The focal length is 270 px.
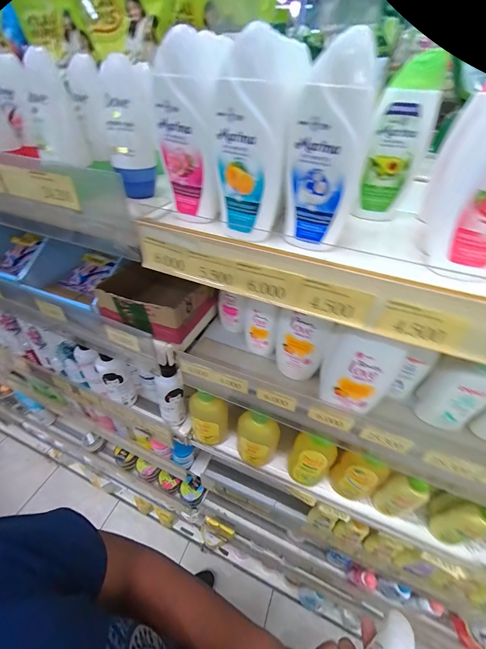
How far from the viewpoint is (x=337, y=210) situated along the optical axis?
0.201 meters

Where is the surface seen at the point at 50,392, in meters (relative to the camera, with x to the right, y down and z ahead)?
(-0.566, 0.200, 0.789)

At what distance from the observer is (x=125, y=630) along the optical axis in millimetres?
245

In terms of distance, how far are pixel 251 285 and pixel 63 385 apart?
1.945ft

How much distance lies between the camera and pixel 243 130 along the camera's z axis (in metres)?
0.183

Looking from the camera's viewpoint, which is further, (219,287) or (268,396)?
(268,396)

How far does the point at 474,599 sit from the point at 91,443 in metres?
1.062

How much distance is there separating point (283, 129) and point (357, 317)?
14.1cm

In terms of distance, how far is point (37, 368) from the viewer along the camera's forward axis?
24.35 inches

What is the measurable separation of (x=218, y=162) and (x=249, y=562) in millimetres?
1428

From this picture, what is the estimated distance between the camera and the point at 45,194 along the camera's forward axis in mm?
266

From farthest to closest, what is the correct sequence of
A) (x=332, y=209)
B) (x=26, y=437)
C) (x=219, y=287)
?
(x=26, y=437), (x=219, y=287), (x=332, y=209)

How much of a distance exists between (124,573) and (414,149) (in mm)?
594

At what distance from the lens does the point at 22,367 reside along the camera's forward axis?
0.659m

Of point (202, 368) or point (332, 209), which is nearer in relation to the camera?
point (332, 209)

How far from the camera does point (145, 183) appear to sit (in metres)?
0.287

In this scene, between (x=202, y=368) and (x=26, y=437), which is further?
(x=26, y=437)

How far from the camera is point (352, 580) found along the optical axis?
2.222ft

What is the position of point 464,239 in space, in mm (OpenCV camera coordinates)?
(152, -58, 184)

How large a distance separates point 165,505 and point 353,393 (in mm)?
1026

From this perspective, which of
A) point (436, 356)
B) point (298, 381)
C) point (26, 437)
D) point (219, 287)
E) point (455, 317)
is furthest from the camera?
point (26, 437)

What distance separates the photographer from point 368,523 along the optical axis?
0.439 meters

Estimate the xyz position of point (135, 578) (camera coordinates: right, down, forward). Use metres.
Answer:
(-0.147, 0.349, 0.369)
